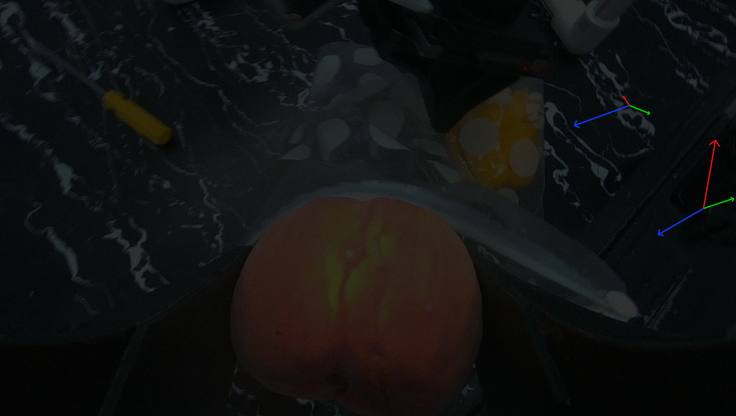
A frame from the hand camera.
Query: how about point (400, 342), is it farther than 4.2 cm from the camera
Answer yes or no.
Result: yes
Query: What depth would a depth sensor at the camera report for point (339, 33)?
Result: The camera is 38.0 cm from point (339, 33).
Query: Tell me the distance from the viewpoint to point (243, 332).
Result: 9.9 cm.
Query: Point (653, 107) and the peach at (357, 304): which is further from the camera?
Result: Point (653, 107), by depth.
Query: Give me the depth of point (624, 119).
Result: The camera is 38.3 cm from point (624, 119).
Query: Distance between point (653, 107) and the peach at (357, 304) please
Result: Approximately 44.8 cm.
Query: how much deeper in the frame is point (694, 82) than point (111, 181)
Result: It's 8.7 cm deeper.
